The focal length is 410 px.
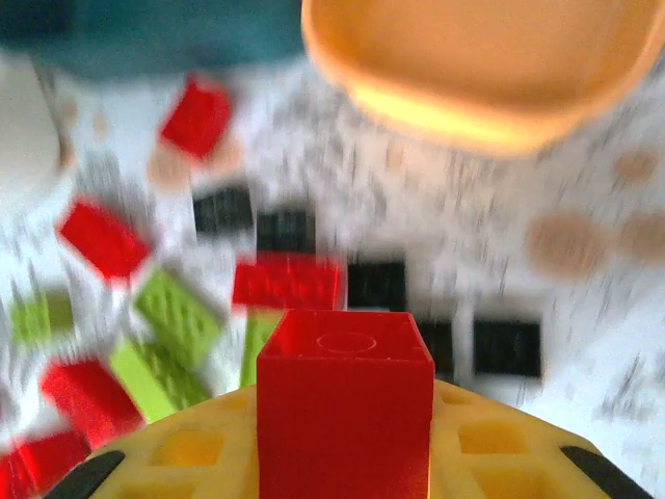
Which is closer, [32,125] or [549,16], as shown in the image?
[549,16]

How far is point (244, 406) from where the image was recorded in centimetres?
7.8

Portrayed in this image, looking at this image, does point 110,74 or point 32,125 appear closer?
point 110,74

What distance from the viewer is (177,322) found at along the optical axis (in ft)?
0.849

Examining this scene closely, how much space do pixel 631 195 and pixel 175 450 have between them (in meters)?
0.243

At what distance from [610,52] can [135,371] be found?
319 mm

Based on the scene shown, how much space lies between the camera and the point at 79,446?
0.272 meters

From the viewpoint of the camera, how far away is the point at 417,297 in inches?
9.19

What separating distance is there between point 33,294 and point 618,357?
38.9 centimetres

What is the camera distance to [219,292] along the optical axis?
266 mm

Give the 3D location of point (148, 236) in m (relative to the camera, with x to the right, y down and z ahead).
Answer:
(-0.134, -0.009, 0.288)

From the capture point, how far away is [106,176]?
306 mm

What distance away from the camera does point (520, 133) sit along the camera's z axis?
188 mm

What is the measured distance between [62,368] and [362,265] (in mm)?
203

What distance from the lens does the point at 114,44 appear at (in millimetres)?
236

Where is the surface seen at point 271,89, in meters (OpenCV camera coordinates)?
(-0.044, -0.110, 0.280)

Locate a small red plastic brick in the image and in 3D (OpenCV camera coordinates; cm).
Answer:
[345, 399], at (0.2, 2.4, 6.5)

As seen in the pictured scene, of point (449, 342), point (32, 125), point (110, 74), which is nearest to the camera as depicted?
point (449, 342)
